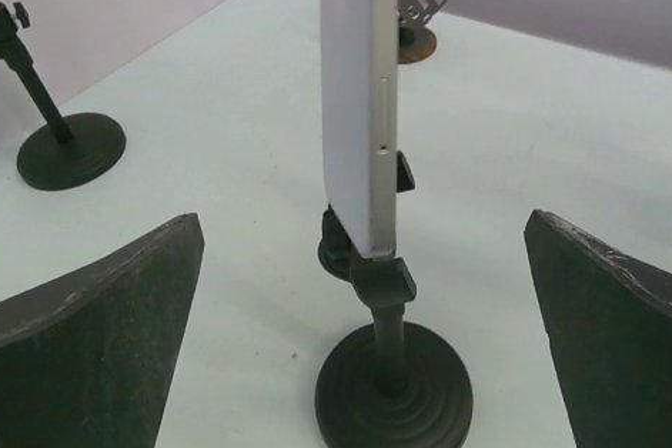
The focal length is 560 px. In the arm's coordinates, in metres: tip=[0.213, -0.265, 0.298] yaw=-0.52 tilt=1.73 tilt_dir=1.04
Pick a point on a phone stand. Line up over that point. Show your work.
Phone stand: pixel (383, 395)
Where the gripper would land: (367, 238)
Error right in the picture ≈ -0.009 m (measured in the arm's xy plane; from this camera angle, the point appears right of the landing spot)
Error up in the picture ≈ 0.085 m (measured in the arm's xy plane; from this camera angle, the point appears below the landing spot)
Picture right, in the arm's axes = (cos(yaw), sin(yaw)) = (cos(-0.52), sin(-0.52)) = (0.868, -0.497)
Picture up, in the arm's axes = (-sin(yaw), cos(yaw)) = (0.497, 0.868)
Move = error right * picture right + error up * picture up = -0.009 * (0.868, -0.497) + 0.085 * (0.497, 0.868) = (0.034, 0.078) m
Goal = tip + move = (0.213, -0.265) + (0.034, 0.078) = (0.247, -0.187) m
Length of the move = sqrt(0.034^2 + 0.078^2) = 0.085 m
Lined up before the move (within 0.02 m)? 0.085 >= 0.02, so no
